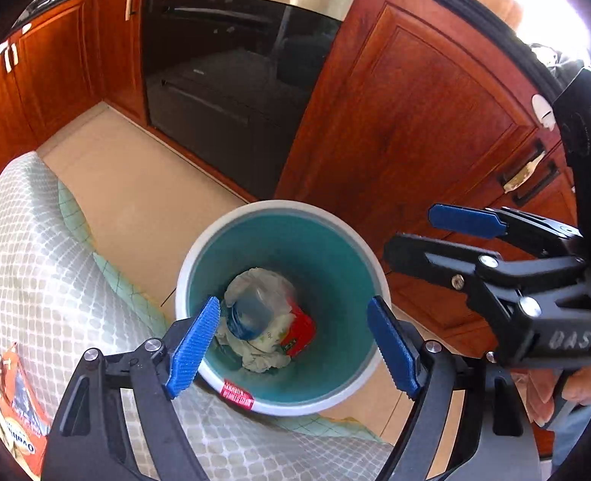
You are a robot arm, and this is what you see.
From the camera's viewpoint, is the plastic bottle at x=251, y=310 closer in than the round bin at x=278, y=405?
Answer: no
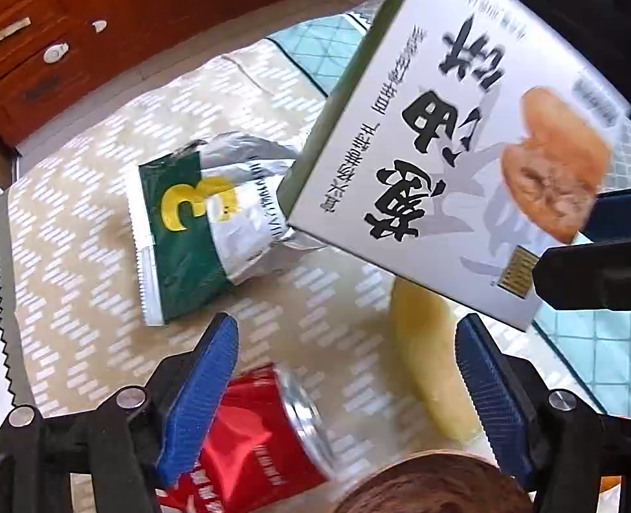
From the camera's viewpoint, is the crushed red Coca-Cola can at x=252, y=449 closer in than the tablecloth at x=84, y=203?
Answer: yes
